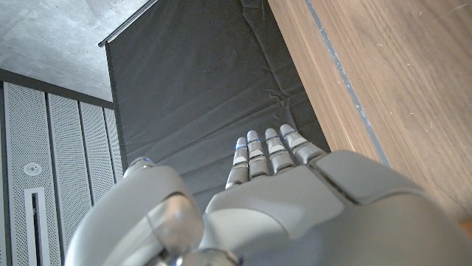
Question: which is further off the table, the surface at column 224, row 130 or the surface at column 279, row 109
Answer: It's the surface at column 224, row 130.

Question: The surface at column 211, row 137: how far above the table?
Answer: Its height is 38.1 cm.

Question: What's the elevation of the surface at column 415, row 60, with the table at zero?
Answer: Its height is 0.0 cm.

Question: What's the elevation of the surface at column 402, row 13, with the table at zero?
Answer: It's 0.0 cm up.

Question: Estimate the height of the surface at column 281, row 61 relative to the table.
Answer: It's 3.6 cm up.

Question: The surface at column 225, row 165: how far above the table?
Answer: Its height is 35.2 cm.

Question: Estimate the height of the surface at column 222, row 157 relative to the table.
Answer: Its height is 35.9 cm.

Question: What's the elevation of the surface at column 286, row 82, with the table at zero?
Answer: It's 4.5 cm up.

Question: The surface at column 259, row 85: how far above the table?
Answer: Its height is 13.9 cm.

